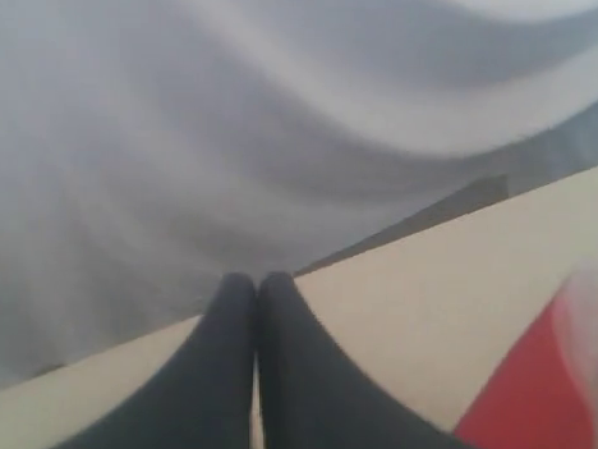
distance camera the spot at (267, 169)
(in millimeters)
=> The spot at (267, 169) sits about 1217 millimeters away.
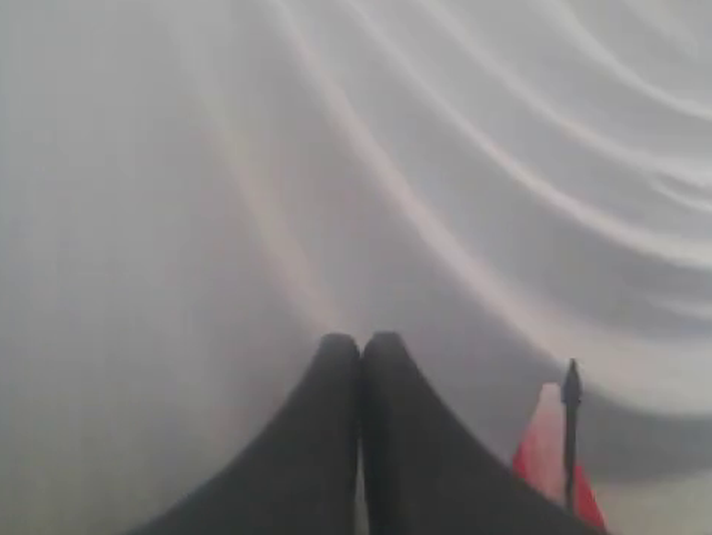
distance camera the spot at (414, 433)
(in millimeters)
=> The spot at (414, 433) sits about 84 millimeters away.
